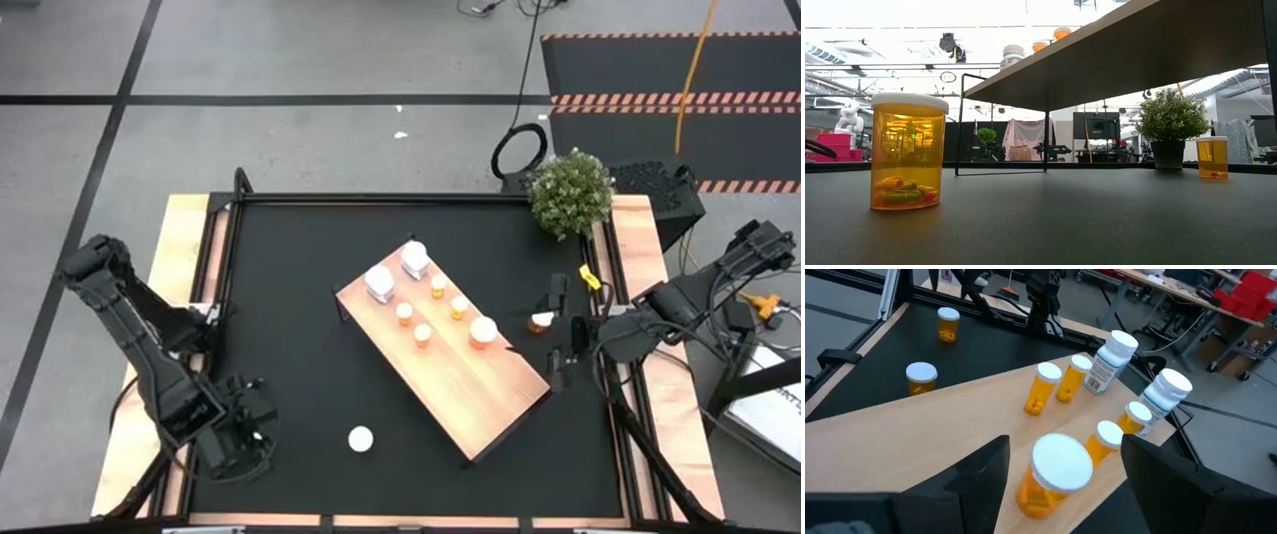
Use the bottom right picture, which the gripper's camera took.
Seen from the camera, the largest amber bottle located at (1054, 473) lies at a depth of 0.158 metres.
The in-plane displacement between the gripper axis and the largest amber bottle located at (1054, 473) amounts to 0.002 metres to the left and 0.044 metres down.
